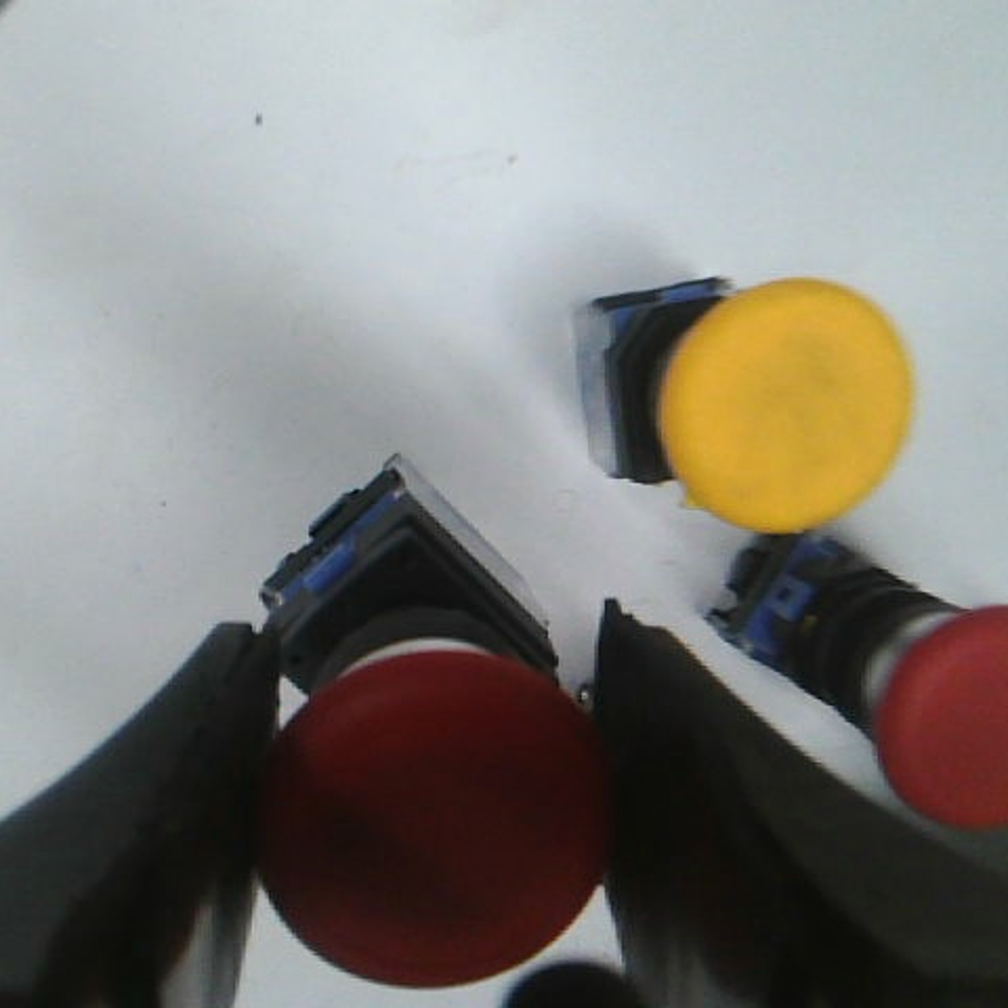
When the yellow button at pixel <782, 414> and the red button at pixel <437, 817> are slid together sideways, which edge of the red button at pixel <437, 817> makes contact, left or right?
A. left
B. right
B
Measuring sideways from the yellow button at pixel <782, 414>, which edge of the frame, left or right, could a ruler reach in the shortest distance?
A. left
B. right
B
